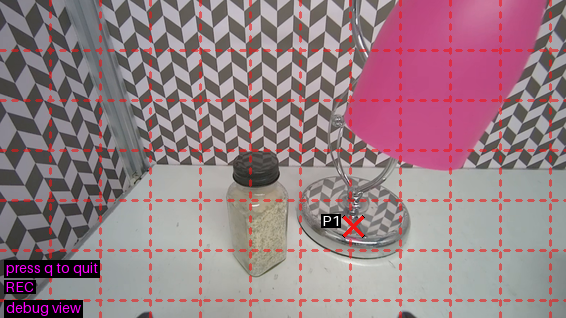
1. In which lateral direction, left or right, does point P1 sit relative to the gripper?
Right.
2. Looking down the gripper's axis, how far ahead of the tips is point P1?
0.175 metres.
